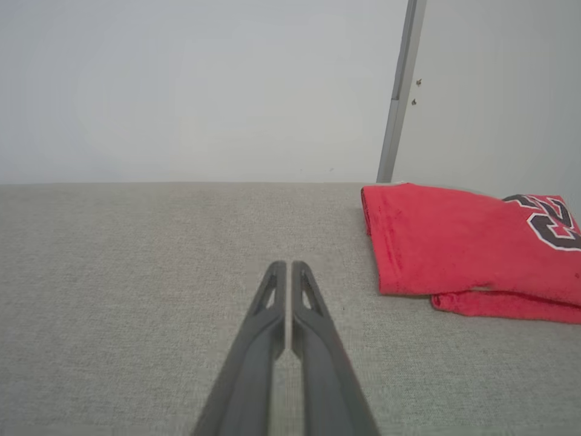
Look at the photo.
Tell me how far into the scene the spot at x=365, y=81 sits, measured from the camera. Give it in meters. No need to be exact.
0.57 meters

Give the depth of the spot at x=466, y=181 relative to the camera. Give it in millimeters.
732 millimeters

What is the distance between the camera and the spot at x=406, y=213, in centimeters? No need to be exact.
30 centimeters

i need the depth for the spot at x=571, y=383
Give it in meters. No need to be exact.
0.19 meters

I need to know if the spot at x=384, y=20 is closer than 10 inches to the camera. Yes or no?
no

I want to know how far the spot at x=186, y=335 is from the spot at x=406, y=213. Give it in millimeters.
228 millimeters

